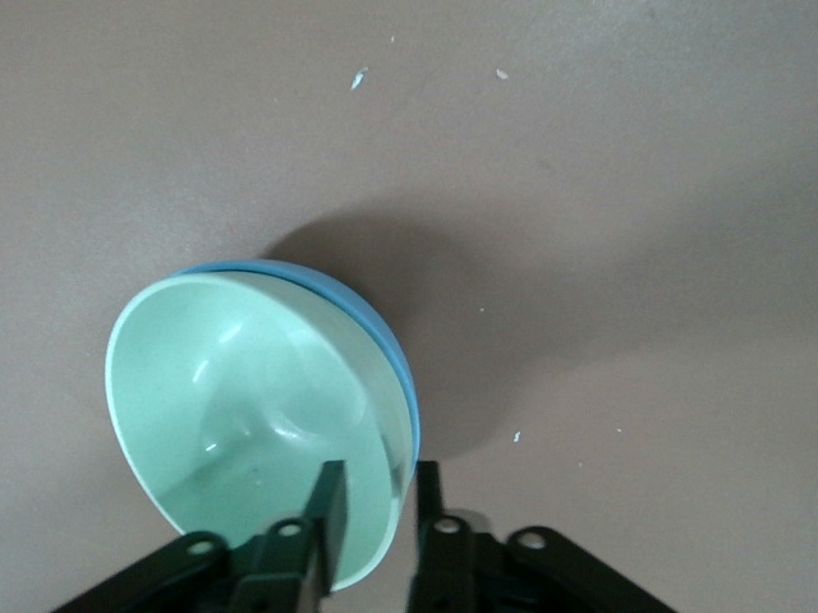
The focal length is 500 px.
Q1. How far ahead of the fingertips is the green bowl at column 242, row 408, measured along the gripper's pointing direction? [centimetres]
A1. Something like 7.0 cm.

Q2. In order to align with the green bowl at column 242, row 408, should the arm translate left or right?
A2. Should be left.

